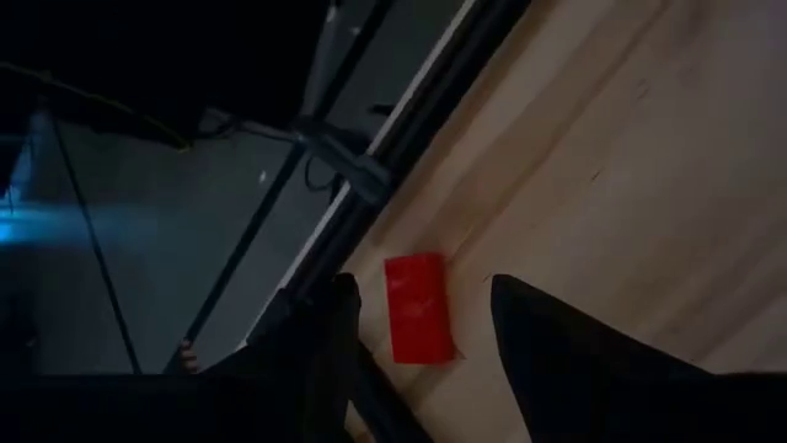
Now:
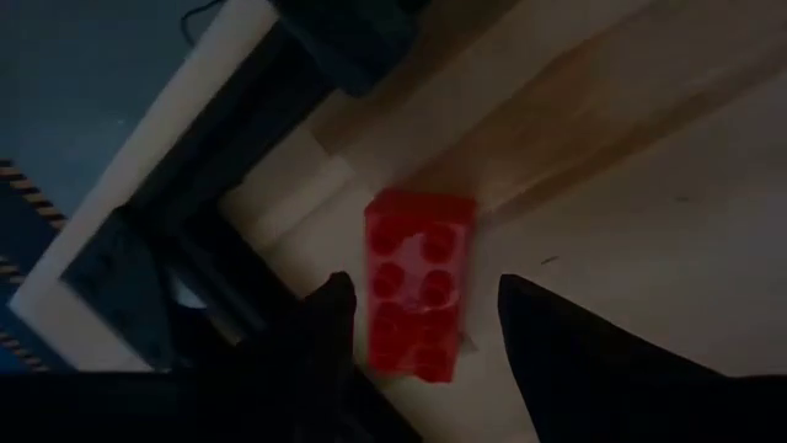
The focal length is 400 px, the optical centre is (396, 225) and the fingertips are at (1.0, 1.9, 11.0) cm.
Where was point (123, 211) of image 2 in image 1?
[281, 289]
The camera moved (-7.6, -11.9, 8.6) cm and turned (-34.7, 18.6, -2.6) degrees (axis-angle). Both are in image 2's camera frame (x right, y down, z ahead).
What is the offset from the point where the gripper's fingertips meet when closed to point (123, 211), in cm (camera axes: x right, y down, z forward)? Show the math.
Same point in image 1: (281, 289)
Lens distortion: small
With the camera's turn undone = (281, 289) rotated by (34.7, -18.6, 2.6) degrees = (95, 8)
Shift in y = 8 - 211 = -203 px
Pixels from centre = 8 - 225 = -217 px
Depth = (focal length × move down - pixels from centre × move ahead) / shift = (400 × (-11.9) - (-217) × 8.6) / (-203) = (-4760 - (-1866.2)) / (-203) = -2893.8 / (-203) = 14.3 cm
Right of the camera = (x - centre x) × depth / focal length = (123 - 396) × 14.3 / 400 = -9.8 cm
Down from the camera = (y - centre y) × depth / focal length = (211 - 225) × 14.3 / 400 = -0.5 cm
From the fingertips = (right, down, depth) - fingertips = (-9.8, -0.5, 14.3) - (1.0, 1.9, 11.0) = (-10.8, -2.4, 3.3) cm
Between the fingers? no
